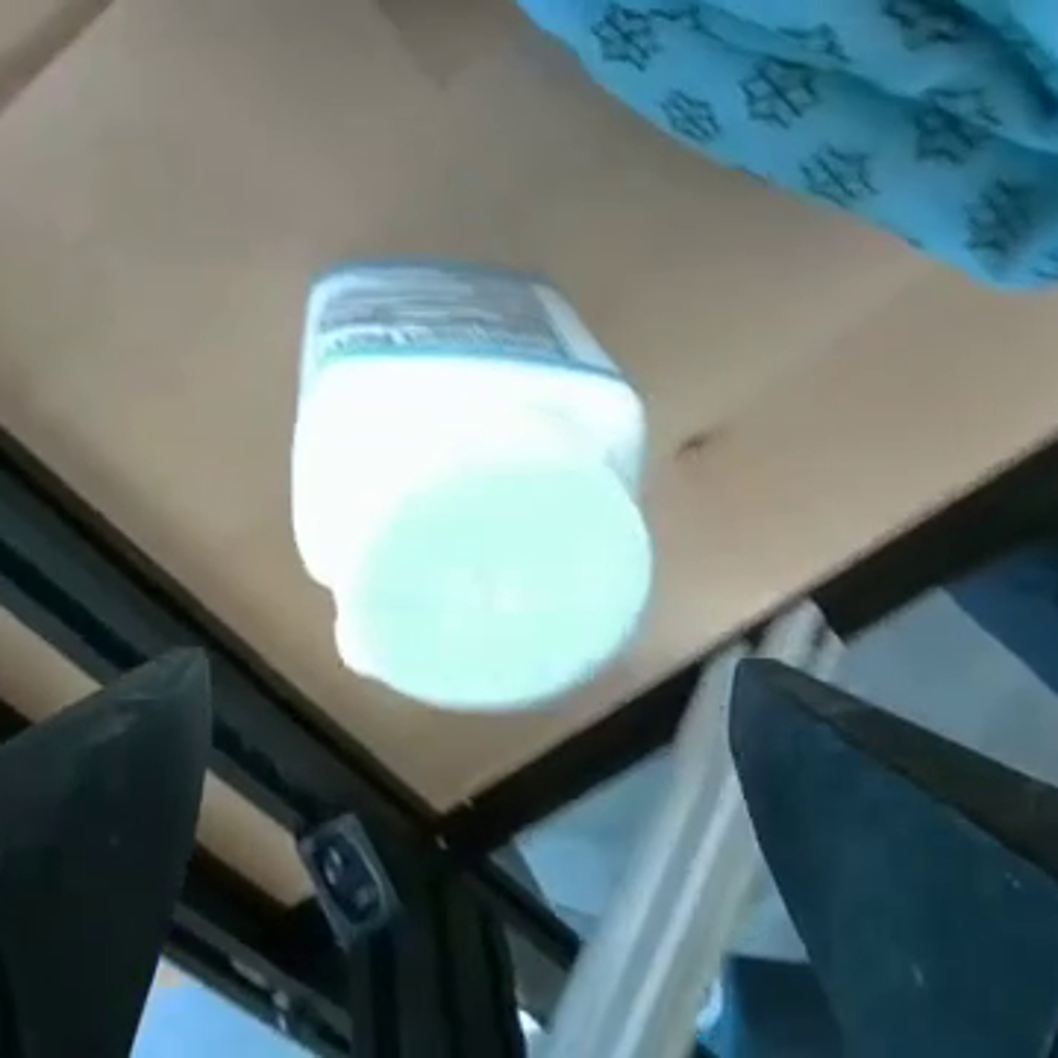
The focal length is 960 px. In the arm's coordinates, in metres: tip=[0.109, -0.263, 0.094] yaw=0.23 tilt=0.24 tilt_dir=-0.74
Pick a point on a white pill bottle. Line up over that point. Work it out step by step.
White pill bottle: pixel (465, 486)
Where the gripper would land: (470, 659)
Gap right in the picture ≈ 0.000 m
Gap up in the picture ≈ 0.022 m
Picture right, in the arm's axes = (cos(yaw), sin(yaw)) = (cos(0.23), sin(0.23)) = (0.974, 0.228)
Picture up, in the arm's axes = (-sin(yaw), cos(yaw)) = (-0.228, 0.974)
Move = gap right × picture right + gap up × picture up = 0.000 × (0.974, 0.228) + 0.022 × (-0.228, 0.974) = (-0.005, 0.021) m
Goal = tip + move = (0.109, -0.263) + (-0.005, 0.021) = (0.104, -0.242) m
Distance to move = √((-0.005)² + 0.021²) = 0.022 m
Lined up before the move (within 0.02 m)? 0.022 ≥ 0.02, so no
